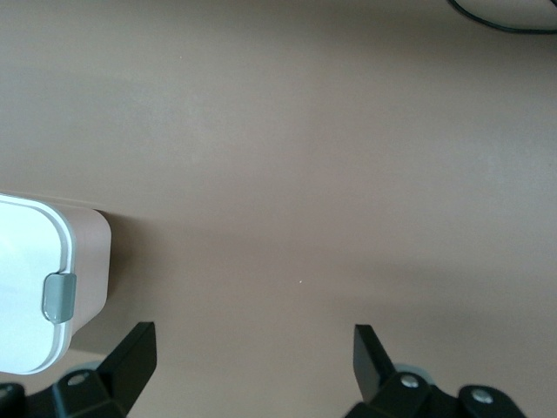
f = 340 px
Query: After a 60 centimetres push forward along its pointing axis, is the end effector still shy of the lid at x=37, y=280? True or false?
Result: False.
Query: I need to line up with the lid at x=37, y=280. How far sideways? Use cm.
Result: 30.7 to the left
